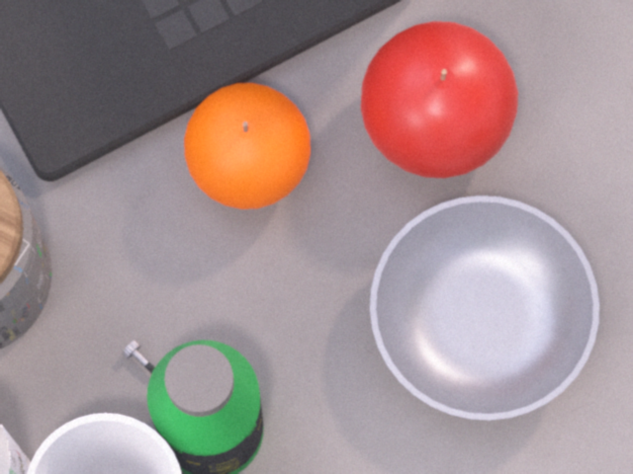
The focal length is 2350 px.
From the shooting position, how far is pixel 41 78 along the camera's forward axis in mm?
1199

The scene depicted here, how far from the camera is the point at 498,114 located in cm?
114.6

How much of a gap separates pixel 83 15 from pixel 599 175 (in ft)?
0.909

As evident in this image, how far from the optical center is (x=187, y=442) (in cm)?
106.3

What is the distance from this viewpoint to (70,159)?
1.189 m

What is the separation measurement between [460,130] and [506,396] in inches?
5.29

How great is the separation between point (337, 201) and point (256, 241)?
1.81 inches

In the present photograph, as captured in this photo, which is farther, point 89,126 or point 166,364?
point 89,126

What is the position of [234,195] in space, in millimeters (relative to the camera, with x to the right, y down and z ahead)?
(-40, -21, 1154)

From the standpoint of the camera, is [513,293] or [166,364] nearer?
[166,364]

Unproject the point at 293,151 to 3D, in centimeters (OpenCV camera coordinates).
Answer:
(-1.1, -4.2, 115.2)

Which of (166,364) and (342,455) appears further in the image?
(342,455)

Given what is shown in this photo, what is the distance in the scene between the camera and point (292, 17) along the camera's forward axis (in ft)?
3.961

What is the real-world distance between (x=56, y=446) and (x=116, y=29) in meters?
0.244

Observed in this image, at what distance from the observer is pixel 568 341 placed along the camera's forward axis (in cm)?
116.5

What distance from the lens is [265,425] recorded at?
116.9 centimetres

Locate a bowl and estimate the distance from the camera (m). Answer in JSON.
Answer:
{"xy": [485, 307], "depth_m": 1.179}

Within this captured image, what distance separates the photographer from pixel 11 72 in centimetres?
120.0
